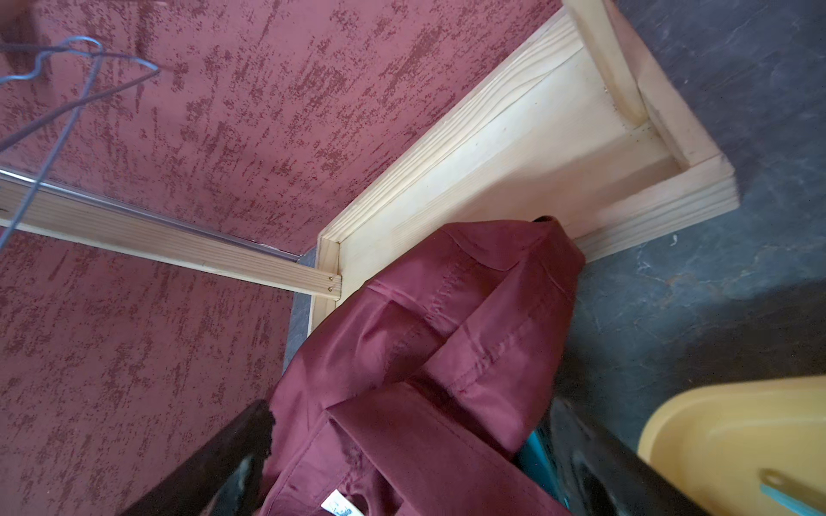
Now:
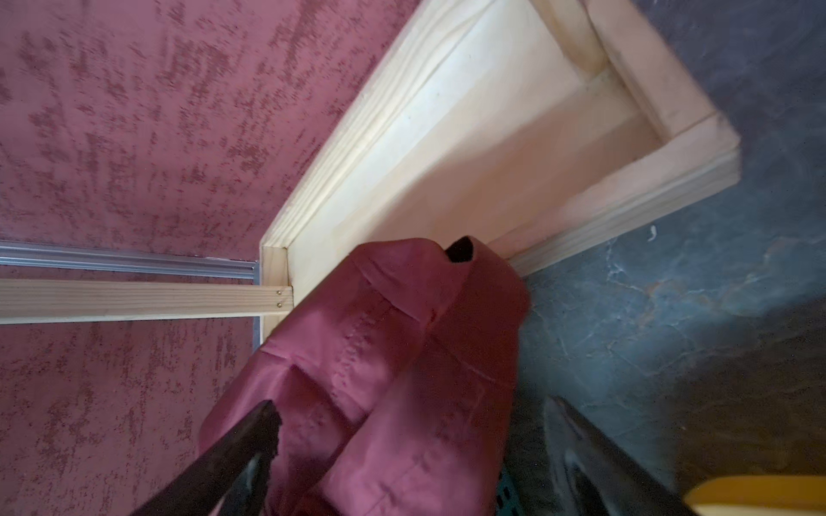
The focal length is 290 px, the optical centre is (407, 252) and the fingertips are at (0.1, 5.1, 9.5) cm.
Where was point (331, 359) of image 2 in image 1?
[429, 292]
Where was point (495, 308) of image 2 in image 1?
[566, 255]
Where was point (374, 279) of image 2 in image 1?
[462, 244]
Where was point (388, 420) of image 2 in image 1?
[499, 306]
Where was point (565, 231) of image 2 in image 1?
[608, 226]
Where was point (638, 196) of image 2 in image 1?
[665, 204]
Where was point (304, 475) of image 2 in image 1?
[405, 368]
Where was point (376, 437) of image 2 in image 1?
[486, 318]
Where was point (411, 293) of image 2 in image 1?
[494, 253]
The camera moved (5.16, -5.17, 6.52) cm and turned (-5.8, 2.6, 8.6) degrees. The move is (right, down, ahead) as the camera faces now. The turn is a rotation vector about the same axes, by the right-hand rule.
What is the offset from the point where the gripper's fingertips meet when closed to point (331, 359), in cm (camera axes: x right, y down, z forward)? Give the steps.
Same point in image 1: (429, 292)
Lens distortion: small
Without the rotation = (429, 292) rotated by (5.8, -2.6, -8.6) degrees = (419, 260)
Shift in y = 260 - 359 = -99 px
Pixels from centre = 260 - 252 = 8 px
Depth = (focal length * move down - pixels from centre * move ahead) / shift = (290 * (-5.17) - 8 * 6.52) / (-99) = (-1499.3 - 52.16) / (-99) = -1551.46 / (-99) = 15.7 cm
Right of the camera: about -4.1 cm
Down from the camera: about 5.4 cm
From the fingertips = (right, down, depth) - fingertips = (-4.1, 5.4, 15.7) - (0.1, 5.1, 9.5) = (-4.2, 0.3, 6.2) cm
Would the fingertips close on that exact spot? no
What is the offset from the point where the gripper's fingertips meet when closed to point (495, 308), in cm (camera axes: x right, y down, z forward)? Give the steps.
Same point in image 1: (566, 255)
Lens distortion: small
Without the rotation = (566, 255) rotated by (5.8, -2.6, -8.6) degrees = (547, 203)
Shift in y = 203 - 308 = -105 px
Pixels from centre = 203 - 252 = -49 px
Depth = (focal length * move down - pixels from centre * move ahead) / shift = (290 * (-5.17) - (-49) * 6.52) / (-105) = (-1499.3 - (-319.48)) / (-105) = -1179.82 / (-105) = 11.2 cm
Right of the camera: about 3.4 cm
Down from the camera: about 2.0 cm
From the fingertips = (right, down, depth) - fingertips = (3.4, 2.0, 11.2) - (0.1, 5.1, 9.5) = (3.3, -3.1, 1.7) cm
Would the fingertips close on that exact spot? no
